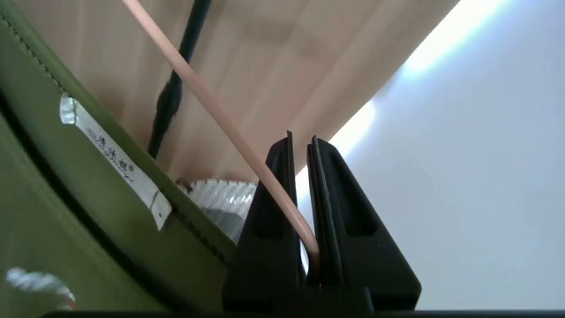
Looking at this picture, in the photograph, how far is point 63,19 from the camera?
0.586 m

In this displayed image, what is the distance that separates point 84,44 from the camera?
640mm

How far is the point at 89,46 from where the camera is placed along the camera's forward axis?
647mm

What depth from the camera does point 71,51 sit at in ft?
2.111

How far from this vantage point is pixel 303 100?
37.95 inches

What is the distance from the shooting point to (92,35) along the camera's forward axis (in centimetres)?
62.9
